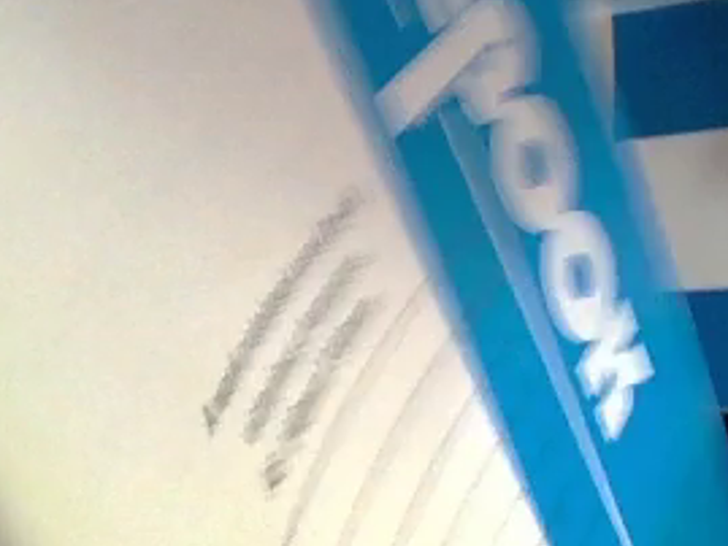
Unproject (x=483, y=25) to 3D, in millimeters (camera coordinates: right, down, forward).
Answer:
(16, -34, 149)

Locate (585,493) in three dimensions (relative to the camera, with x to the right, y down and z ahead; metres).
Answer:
(0.029, 0.030, 0.145)

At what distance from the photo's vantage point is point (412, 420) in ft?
0.373

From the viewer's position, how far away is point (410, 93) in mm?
128

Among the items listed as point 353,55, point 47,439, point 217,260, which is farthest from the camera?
point 353,55

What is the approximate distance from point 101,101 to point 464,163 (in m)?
0.064

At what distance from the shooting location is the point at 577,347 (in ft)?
0.494

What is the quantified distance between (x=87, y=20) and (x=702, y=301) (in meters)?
0.686

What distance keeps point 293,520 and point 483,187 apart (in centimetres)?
6.0

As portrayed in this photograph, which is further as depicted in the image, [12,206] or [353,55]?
[353,55]

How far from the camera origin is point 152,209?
0.282 feet

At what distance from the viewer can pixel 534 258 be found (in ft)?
0.485

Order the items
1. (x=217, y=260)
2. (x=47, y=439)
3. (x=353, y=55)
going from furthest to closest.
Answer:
(x=353, y=55) > (x=217, y=260) > (x=47, y=439)

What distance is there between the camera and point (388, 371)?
0.369 feet

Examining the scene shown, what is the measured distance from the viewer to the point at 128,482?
0.078m

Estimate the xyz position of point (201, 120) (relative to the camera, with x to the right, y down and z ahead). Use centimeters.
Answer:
(-1.4, -1.4, 9.4)

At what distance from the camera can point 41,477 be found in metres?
0.071

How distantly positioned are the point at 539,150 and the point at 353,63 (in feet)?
0.158

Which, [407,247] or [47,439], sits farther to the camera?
[407,247]

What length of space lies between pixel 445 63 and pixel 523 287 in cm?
3.1

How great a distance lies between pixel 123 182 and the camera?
0.083m

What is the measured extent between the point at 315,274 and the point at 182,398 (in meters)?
0.024
